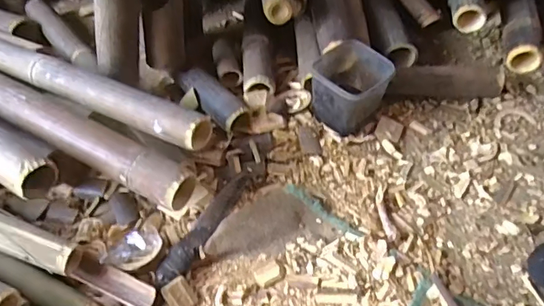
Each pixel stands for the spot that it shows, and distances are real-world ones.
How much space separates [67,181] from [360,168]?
488 mm

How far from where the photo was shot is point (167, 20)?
0.828m

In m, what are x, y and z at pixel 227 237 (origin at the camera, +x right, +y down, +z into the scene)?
(-0.068, 0.128, 0.720)

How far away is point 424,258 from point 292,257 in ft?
0.631

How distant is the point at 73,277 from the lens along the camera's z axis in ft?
2.216

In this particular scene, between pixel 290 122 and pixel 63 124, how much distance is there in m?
0.376

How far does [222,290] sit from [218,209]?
0.415ft

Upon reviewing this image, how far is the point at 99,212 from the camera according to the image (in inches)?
30.42

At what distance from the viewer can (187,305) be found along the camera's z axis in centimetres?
65.5

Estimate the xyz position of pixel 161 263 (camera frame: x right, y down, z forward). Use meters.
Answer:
(-0.158, 0.157, 0.678)

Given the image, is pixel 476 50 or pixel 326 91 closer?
pixel 326 91

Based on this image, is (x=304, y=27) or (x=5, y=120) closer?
(x=5, y=120)

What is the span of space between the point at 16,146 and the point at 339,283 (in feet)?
1.664

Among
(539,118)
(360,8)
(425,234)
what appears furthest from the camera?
(360,8)

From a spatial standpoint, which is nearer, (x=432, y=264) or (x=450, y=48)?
(x=432, y=264)

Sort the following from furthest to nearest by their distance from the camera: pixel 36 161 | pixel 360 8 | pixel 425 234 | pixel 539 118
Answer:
pixel 360 8
pixel 539 118
pixel 425 234
pixel 36 161

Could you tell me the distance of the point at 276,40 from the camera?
0.994 metres

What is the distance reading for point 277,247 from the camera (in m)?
0.723

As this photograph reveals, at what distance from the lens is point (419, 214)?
745 mm

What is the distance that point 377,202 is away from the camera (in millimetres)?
762

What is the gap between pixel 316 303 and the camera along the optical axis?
0.663 metres

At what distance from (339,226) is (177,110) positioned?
0.307 meters

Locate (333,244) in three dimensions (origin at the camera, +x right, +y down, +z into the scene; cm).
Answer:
(9.2, 13.7, 70.8)
